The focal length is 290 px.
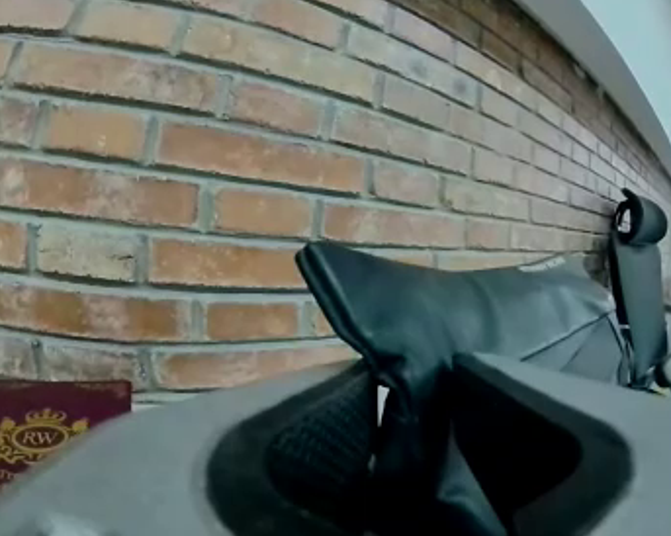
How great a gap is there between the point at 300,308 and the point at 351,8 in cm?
38.5

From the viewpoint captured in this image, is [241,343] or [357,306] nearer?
[357,306]

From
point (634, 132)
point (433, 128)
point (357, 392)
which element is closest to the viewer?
point (357, 392)

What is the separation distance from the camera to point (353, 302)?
100 mm

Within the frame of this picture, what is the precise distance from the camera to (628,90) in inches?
17.77

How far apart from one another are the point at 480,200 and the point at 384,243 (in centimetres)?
19.5

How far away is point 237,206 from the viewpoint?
31.4cm

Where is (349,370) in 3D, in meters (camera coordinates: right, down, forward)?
(0.004, 0.033, 0.096)

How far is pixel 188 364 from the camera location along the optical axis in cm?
32.9

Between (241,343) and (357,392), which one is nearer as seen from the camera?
(357,392)

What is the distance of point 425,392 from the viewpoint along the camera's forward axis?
9.8 centimetres

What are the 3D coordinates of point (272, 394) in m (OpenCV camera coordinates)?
(-0.018, 0.034, 0.081)

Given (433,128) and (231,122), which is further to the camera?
(433,128)

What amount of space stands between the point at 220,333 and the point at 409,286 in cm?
27.9

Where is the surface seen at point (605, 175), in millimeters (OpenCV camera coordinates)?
(801, -262, 617)

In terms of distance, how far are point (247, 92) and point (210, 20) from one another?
0.094 m

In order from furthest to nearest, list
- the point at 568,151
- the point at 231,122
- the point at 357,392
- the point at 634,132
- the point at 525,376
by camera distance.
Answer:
the point at 634,132 > the point at 568,151 > the point at 231,122 > the point at 357,392 > the point at 525,376

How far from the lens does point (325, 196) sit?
34.4 centimetres

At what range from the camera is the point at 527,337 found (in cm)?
12.9

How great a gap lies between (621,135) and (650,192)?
0.559m

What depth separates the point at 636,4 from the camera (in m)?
0.339

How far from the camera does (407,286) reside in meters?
0.113

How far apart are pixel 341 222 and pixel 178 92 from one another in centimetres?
22.7
